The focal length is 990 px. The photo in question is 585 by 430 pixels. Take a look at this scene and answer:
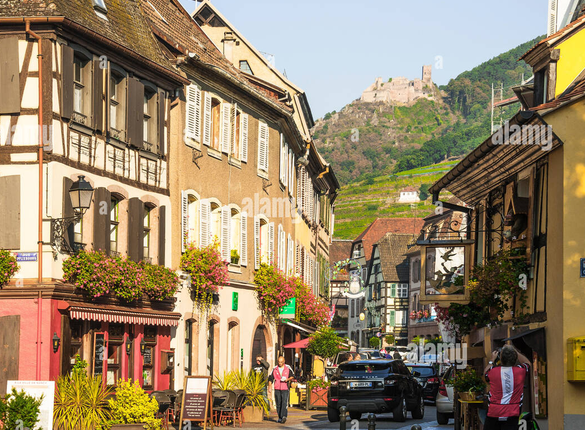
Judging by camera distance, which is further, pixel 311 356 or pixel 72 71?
pixel 311 356

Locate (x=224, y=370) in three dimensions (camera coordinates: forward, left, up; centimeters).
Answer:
(2916, 200, -457)

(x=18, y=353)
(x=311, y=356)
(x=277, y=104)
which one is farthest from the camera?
(x=311, y=356)

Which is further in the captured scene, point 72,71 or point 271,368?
point 271,368

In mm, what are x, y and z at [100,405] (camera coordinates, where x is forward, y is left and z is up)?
(19200, 3740, -3697)

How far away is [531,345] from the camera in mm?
16859

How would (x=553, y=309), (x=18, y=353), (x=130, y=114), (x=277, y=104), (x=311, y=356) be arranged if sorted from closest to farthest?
(x=553, y=309)
(x=18, y=353)
(x=130, y=114)
(x=277, y=104)
(x=311, y=356)

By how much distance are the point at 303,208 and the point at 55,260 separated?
25.3m

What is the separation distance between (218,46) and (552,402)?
3035 centimetres

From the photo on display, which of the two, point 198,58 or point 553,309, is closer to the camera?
point 553,309

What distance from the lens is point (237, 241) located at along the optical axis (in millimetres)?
31726

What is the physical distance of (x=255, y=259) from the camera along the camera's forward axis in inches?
1310

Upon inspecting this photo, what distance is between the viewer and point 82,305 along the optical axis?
2170cm

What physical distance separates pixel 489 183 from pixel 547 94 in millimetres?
2107

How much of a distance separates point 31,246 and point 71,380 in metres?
3.25

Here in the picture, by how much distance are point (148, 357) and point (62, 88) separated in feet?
25.1

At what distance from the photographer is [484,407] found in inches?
641

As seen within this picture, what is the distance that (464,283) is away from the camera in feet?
66.3

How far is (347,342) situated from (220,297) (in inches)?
1173

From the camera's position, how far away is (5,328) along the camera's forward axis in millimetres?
20586

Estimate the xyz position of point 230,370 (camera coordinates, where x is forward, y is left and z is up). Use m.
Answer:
(30.88, 1.93, -4.84)

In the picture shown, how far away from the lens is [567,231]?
1536 cm

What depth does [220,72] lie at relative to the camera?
29.3m
